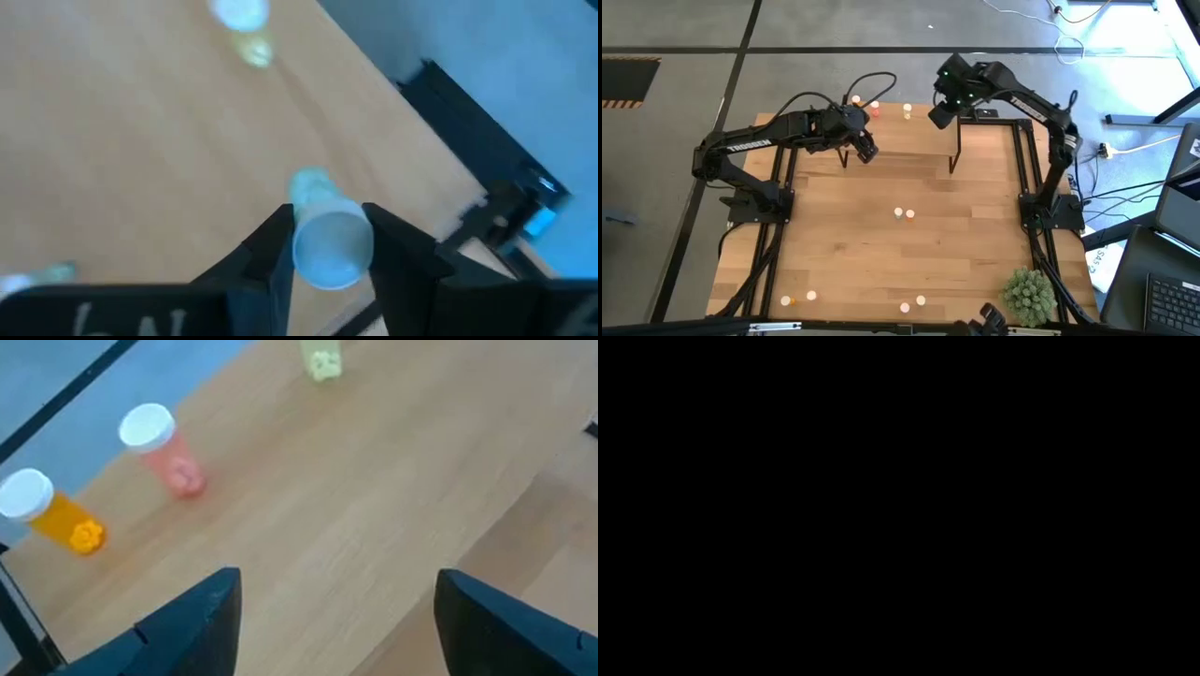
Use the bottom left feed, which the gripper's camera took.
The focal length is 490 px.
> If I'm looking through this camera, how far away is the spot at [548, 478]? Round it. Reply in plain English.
The depth is 41 cm.
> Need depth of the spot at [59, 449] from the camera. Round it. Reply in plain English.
I'd say 157 cm.
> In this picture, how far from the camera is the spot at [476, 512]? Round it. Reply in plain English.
Somewhere near 26 cm.
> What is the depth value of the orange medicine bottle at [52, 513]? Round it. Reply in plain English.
It's about 25 cm away.
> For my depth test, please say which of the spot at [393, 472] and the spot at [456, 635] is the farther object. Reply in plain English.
The more distant is the spot at [393, 472].
